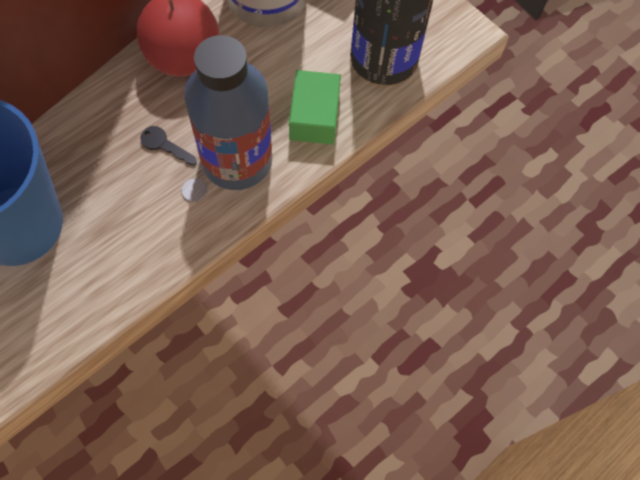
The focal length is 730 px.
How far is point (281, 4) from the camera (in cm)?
55.6
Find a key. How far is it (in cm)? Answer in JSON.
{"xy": [164, 144], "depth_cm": 52.9}
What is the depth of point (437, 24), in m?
0.58
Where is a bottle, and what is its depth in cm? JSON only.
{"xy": [229, 114], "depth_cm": 43.8}
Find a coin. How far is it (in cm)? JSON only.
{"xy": [194, 190], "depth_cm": 51.6}
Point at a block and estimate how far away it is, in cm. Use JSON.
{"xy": [314, 107], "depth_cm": 51.9}
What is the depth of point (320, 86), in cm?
52.6
